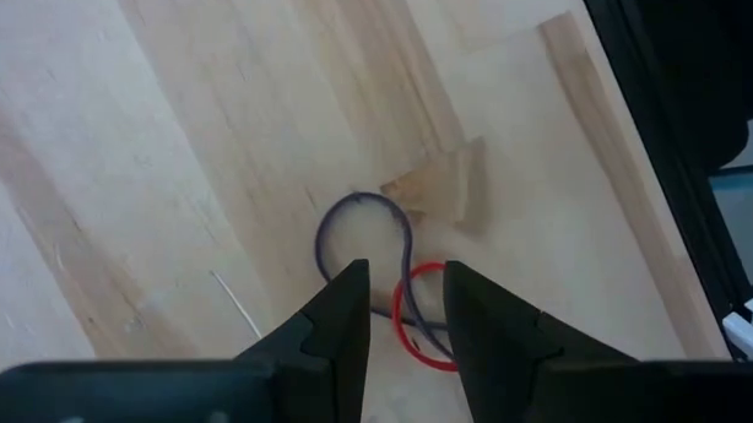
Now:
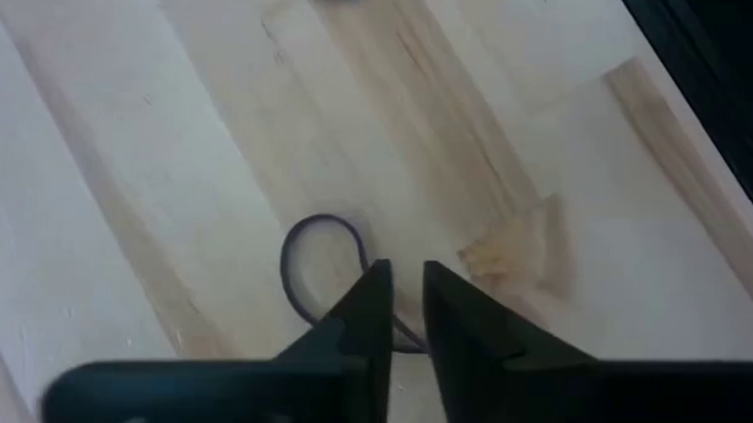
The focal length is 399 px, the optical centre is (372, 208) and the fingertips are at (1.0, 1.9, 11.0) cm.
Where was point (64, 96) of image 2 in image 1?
out of view
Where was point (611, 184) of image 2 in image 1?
[534, 134]
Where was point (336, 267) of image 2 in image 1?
[250, 190]
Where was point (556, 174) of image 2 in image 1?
[484, 120]
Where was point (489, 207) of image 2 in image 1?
[417, 145]
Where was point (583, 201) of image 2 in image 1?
[506, 148]
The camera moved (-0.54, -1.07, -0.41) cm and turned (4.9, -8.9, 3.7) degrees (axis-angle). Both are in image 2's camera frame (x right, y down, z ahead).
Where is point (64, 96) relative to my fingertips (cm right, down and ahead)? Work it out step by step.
In image 1: out of view, so can't triangulate
Depth ≈ 12.5 cm
Right of the camera ≈ -9.8 cm
Down from the camera ≈ -3.6 cm
Offset = (right, down, depth) - fingertips = (-9.8, -3.6, 12.5) - (1.0, 1.9, 11.0) = (-10.8, -5.5, 1.5) cm
Between the fingers? no
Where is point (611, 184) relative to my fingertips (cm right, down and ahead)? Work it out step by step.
In image 1: (534, 134)
Lens distortion: small
Without the rotation = (534, 134) rotated by (-4.9, 8.9, -3.7) degrees = (604, 151)
Parallax in y = 151 - 184 = -33 px
Pixels from centre = 151 - 208 = -57 px
Depth = (focal length * move down - pixels from centre * move ahead) / parallax = (399 * (-1.07) - (-57) * (-0.41)) / (-33) = (-426.93 - 23.37) / (-33) = -450.3 / (-33) = 13.6 cm
Right of the camera = (x - centre x) * depth / focal length = (611 - 372) * 13.6 / 399 = 8.1 cm
Down from the camera = (y - centre y) * depth / focal length = (184 - 208) * 13.6 / 399 = -0.8 cm
Offset = (right, down, depth) - fingertips = (8.1, -0.8, 13.6) - (1.0, 1.9, 11.0) = (7.1, -2.7, 2.6) cm
Between the fingers? no
